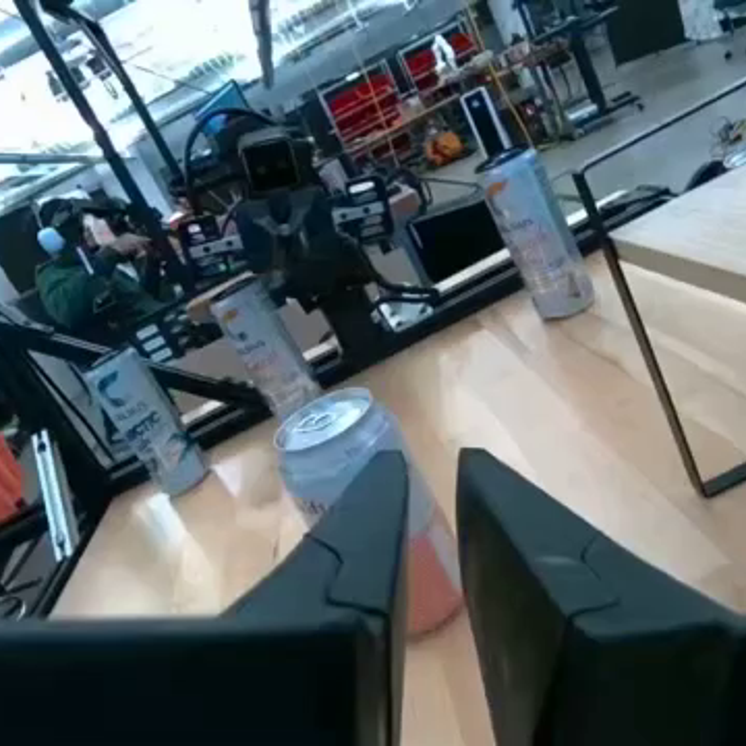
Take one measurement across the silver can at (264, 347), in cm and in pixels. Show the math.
Actual size ≈ 5.3 cm
Endpoints: (242, 361), (289, 334)
Size in the image = √((289 - 242)² + (361 - 334)²) = 54 px
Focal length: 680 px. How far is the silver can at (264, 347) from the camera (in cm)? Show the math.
Depth = focal length · actual size / size in the image = 680 · 5.3 / 54 = 66.7 cm
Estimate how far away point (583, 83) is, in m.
4.30
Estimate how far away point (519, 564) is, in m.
0.08
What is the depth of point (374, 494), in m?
0.09
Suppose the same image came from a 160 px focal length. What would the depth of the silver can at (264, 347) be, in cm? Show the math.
Depth = focal length · actual size / size in the image = 160 · 5.3 / 54 = 15.7 cm
